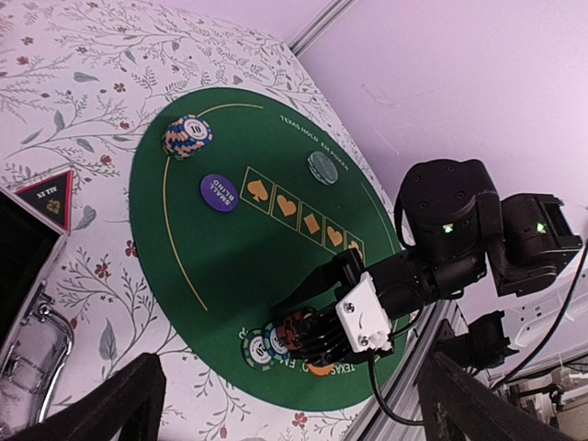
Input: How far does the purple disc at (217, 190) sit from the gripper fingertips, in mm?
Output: 265 mm.
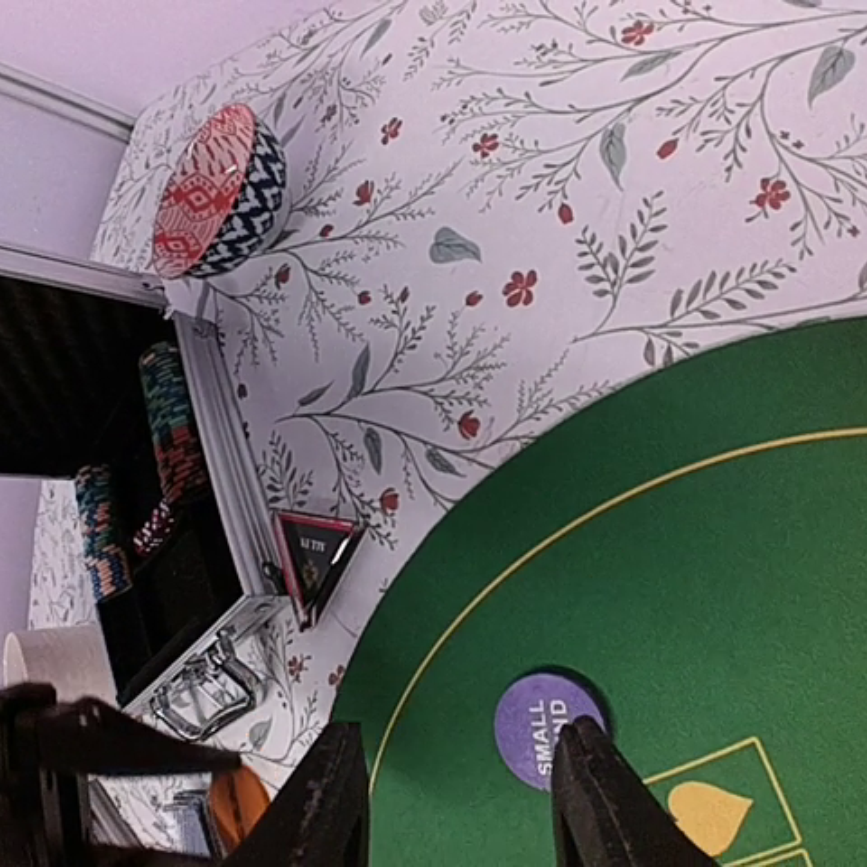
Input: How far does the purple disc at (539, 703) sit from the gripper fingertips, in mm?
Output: 128 mm.
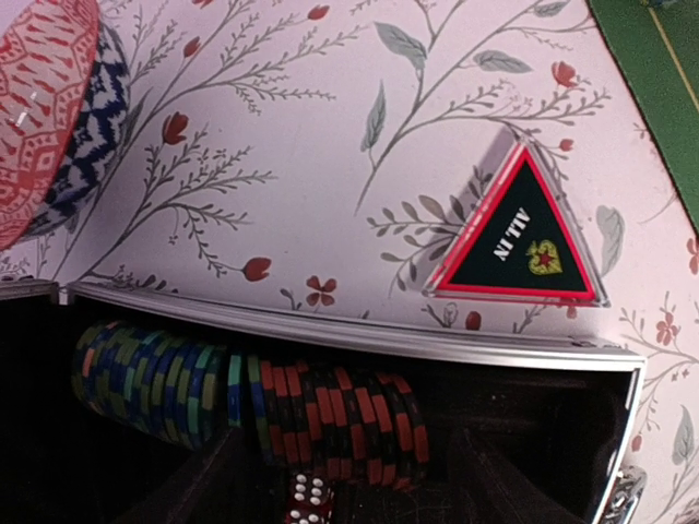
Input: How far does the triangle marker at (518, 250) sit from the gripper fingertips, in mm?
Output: 83 mm.
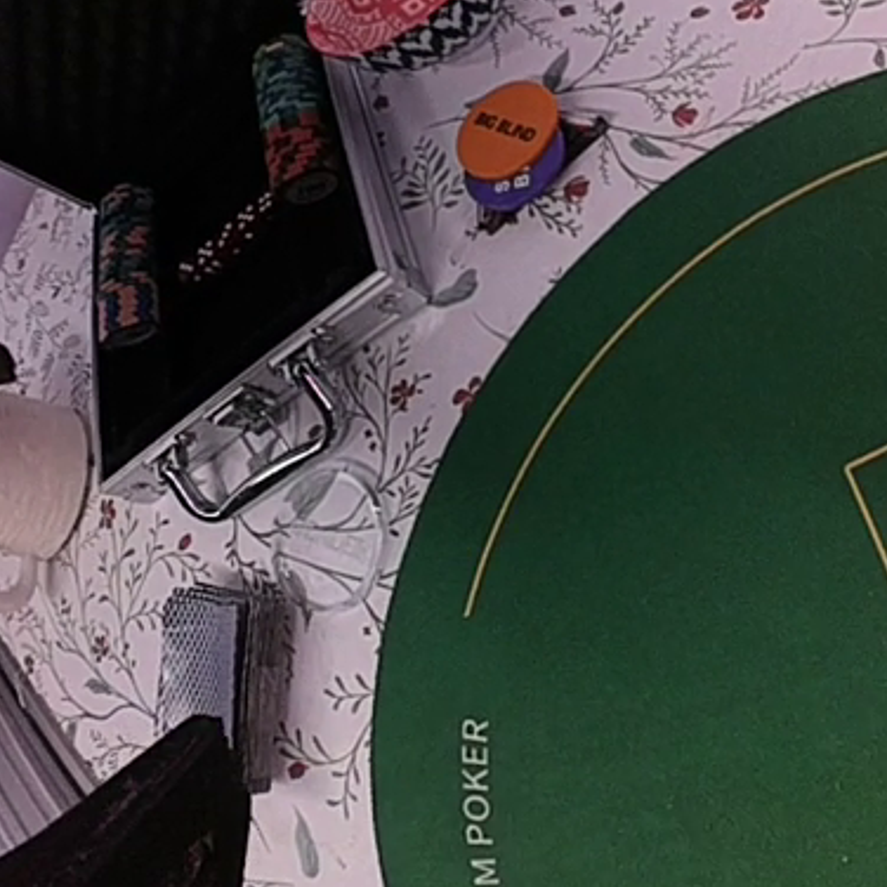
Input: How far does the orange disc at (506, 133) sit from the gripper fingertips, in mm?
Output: 274 mm.
